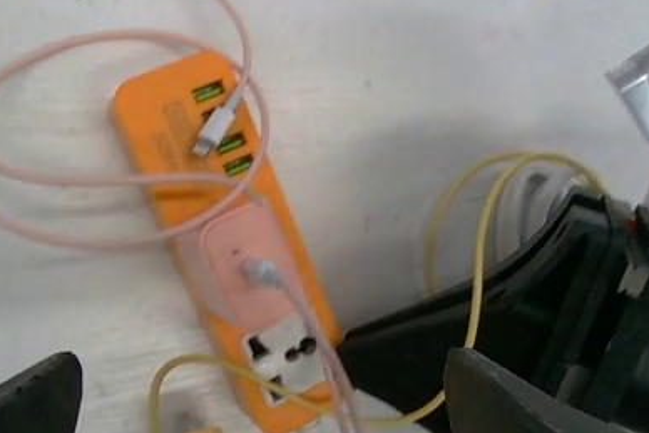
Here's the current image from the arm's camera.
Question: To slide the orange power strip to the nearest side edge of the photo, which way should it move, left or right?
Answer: left

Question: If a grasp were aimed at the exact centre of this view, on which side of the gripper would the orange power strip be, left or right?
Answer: left

